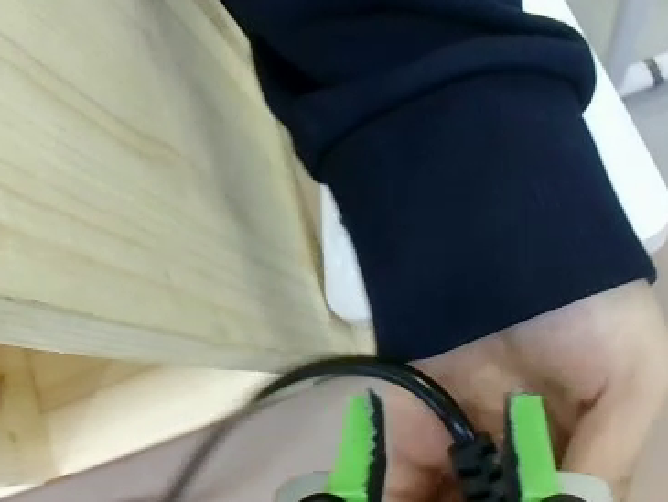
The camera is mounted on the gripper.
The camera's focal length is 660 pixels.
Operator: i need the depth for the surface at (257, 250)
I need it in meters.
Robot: It's about 0.253 meters away.
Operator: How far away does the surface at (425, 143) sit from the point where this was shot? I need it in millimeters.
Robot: Its depth is about 192 millimeters.
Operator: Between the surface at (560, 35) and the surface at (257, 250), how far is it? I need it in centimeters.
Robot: About 13.5 centimeters apart.
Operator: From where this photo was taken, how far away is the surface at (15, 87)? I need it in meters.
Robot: It's roughly 0.124 meters from the lens.
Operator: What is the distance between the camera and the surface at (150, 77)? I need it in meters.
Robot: Around 0.204 meters.
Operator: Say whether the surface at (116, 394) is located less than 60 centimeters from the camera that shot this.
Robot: Yes
